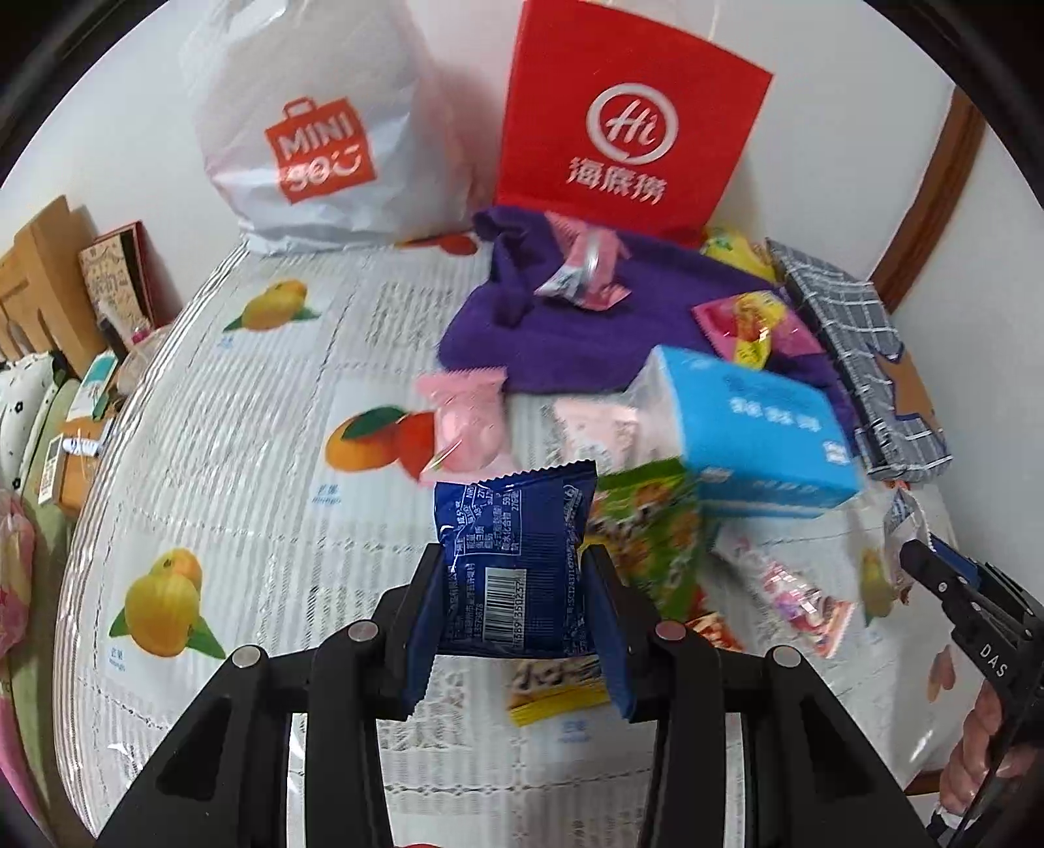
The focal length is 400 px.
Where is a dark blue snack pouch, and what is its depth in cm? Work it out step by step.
Pixel: (509, 534)
Opposite edges: (445, 559), (577, 559)
Size in the image = 577 - 445 = 132 px
True size ≈ 3.7 cm
Depth = focal length × true size / size in the image = 400 × 3.7 / 132 = 11.2 cm
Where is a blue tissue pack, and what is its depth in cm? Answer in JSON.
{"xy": [763, 443], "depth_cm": 19.1}
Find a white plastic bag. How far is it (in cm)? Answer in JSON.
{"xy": [327, 139], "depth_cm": 22.8}
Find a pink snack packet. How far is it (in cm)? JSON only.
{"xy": [588, 248], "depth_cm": 27.6}
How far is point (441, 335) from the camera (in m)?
0.277
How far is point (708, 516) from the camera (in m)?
0.225
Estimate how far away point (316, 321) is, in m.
0.267
